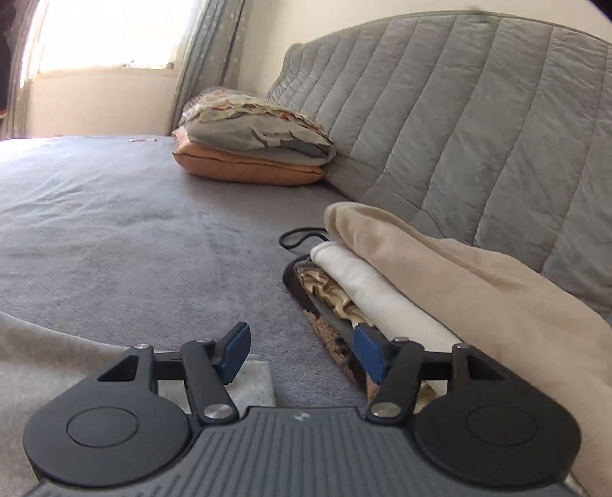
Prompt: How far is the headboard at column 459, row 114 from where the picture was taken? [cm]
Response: around 46.5 centimetres

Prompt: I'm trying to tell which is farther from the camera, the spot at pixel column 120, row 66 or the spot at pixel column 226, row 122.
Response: the spot at pixel column 120, row 66

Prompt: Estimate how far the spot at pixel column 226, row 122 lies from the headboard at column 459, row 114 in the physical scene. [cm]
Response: around 52.3 centimetres

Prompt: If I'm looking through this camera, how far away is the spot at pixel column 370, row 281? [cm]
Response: around 23.1 centimetres

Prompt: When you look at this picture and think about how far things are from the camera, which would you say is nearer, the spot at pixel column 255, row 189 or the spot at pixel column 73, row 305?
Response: the spot at pixel column 73, row 305

